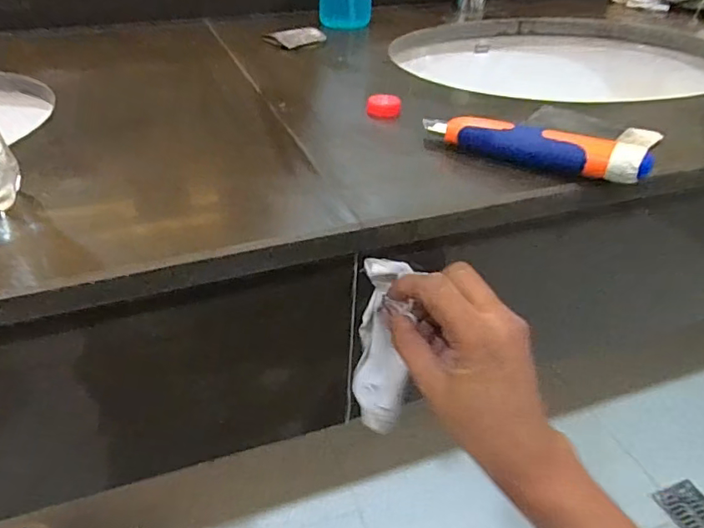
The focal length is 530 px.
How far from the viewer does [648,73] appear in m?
0.764

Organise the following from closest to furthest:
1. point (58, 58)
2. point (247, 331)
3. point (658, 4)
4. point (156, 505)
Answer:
point (247, 331) < point (58, 58) < point (658, 4) < point (156, 505)

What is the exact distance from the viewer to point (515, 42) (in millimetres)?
843

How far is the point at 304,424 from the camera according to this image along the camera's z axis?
1.429 ft

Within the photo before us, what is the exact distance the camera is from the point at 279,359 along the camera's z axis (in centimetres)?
38.7

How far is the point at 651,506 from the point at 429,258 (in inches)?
38.48

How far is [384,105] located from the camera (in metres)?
0.480

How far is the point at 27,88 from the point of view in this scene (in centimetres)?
53.7

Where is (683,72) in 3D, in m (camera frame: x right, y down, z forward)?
(0.435, -0.249, 0.739)

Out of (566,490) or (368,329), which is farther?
(368,329)

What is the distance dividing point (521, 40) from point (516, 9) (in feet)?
1.393

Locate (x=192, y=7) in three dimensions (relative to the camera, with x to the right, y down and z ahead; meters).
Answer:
(-0.228, -0.358, 0.757)

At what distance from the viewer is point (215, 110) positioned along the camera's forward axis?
0.477 m

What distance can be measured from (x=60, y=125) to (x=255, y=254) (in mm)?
260

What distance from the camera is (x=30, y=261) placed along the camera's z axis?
11.80 inches

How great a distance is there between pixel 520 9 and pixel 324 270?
3.529 ft

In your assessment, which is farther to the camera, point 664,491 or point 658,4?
point 664,491

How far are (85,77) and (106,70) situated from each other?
26 mm

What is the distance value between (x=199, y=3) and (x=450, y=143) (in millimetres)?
526

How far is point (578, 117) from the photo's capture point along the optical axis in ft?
1.548

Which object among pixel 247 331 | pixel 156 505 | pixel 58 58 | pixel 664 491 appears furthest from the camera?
pixel 664 491

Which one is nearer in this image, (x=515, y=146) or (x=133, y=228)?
(x=133, y=228)

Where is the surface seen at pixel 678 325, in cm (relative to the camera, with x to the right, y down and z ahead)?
(109.0, 21.6, 181.6)
